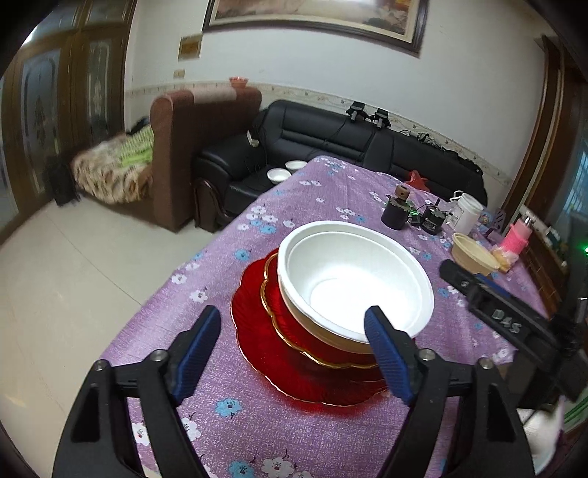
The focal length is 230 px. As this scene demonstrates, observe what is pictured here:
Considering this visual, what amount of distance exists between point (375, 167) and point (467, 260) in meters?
1.182

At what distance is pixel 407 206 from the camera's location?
18.10 inches

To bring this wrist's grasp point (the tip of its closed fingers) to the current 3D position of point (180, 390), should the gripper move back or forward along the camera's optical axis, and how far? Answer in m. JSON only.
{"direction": "back", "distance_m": 0.071}

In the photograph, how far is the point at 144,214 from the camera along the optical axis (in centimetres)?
143.4

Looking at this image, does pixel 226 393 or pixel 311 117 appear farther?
pixel 311 117

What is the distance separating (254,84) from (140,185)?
1.250 m

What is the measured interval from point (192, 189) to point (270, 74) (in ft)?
3.807

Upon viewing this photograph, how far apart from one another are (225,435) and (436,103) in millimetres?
2004

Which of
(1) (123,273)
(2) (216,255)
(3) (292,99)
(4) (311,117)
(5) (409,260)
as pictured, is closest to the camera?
(5) (409,260)

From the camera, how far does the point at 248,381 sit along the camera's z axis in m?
0.191

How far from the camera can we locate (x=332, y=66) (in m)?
1.306

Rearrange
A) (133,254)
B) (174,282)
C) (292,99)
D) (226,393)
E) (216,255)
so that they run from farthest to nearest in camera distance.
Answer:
(292,99)
(133,254)
(216,255)
(174,282)
(226,393)

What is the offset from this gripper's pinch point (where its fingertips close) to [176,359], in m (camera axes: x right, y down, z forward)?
(-0.044, 0.008, -0.061)

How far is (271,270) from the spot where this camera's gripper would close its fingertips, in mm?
98

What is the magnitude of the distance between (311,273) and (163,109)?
1.197m

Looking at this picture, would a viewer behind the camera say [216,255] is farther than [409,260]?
Yes

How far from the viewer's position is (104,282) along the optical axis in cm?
99.4

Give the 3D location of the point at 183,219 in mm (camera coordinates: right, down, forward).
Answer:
(-750, -192, 1416)

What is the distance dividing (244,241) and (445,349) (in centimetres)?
34.7

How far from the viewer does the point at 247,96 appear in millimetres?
1398

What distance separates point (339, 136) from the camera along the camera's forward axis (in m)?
1.391

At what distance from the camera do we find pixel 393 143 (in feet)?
4.374

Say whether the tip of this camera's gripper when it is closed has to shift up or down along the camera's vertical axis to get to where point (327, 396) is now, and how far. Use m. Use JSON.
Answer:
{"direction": "down", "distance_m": 0.096}

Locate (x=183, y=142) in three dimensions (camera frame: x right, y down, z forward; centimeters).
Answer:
(-61.9, -59.3, 107.3)

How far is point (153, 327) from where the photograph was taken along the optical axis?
0.202 meters

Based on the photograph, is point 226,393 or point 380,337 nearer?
point 380,337

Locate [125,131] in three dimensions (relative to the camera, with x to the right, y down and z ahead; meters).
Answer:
(-2.144, -1.496, 2.016)
